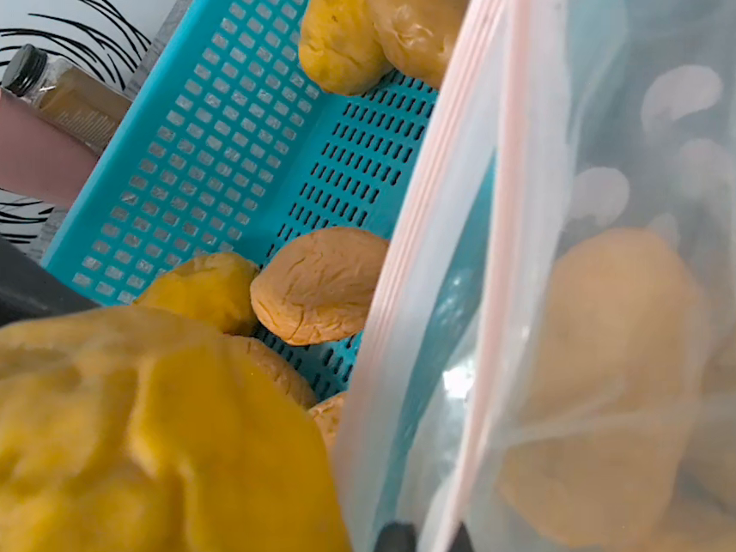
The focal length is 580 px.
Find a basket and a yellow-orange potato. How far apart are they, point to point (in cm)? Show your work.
Basket: at (244, 160), depth: about 39.4 cm
Yellow-orange potato: at (313, 289), depth: about 28.3 cm
Difference in the image plane: about 9.7 cm
Depth difference = 39.4 - 28.3 = 11.1 cm
Total distance = sqrt(difference in the image plane^2 + depth difference^2) = sqrt(9.7^2 + 11.1^2) = 14.7 cm
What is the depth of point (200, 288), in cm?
33.9
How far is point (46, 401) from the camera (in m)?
0.08
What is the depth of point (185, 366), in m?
0.09
